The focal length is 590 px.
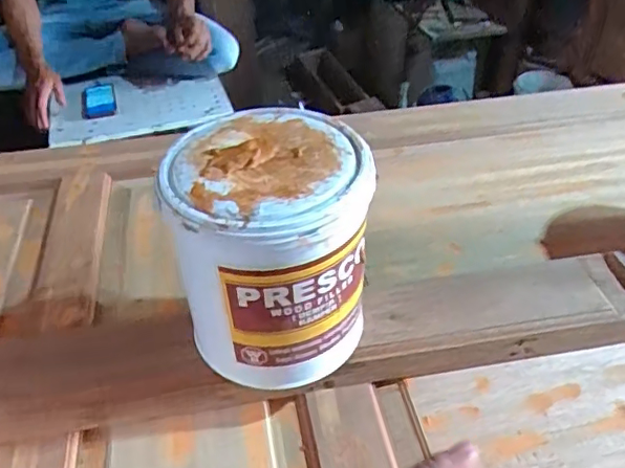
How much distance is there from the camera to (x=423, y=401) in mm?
616

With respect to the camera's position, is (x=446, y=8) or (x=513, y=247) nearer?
(x=513, y=247)

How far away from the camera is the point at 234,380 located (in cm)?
55.8

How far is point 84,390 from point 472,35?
2336 mm

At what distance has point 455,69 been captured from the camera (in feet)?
8.176

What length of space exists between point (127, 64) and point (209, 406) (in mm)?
1192

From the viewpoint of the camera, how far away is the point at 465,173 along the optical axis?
944 millimetres

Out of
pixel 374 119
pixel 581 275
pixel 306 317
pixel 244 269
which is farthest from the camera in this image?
pixel 374 119

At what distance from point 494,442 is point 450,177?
46.4 cm

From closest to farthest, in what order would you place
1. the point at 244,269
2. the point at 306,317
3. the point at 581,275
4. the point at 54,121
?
the point at 244,269
the point at 306,317
the point at 581,275
the point at 54,121

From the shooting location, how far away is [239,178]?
471 millimetres

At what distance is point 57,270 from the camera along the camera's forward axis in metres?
0.771

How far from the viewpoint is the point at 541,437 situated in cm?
58.0

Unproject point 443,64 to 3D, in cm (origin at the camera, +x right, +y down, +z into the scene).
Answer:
(55.9, -72.7, 249.7)

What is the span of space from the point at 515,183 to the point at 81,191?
2.195 ft

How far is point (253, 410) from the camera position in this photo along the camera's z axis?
0.602m

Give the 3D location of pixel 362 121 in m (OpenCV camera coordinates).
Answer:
(0.089, -0.200, 1.038)

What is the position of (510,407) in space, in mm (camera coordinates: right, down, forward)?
(204, 179, 605)

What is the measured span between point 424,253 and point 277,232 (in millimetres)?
392

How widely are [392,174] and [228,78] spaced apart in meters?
0.978

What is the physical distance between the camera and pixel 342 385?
61.6cm

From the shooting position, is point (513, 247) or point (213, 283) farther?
point (513, 247)

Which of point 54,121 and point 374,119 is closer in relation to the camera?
point 374,119
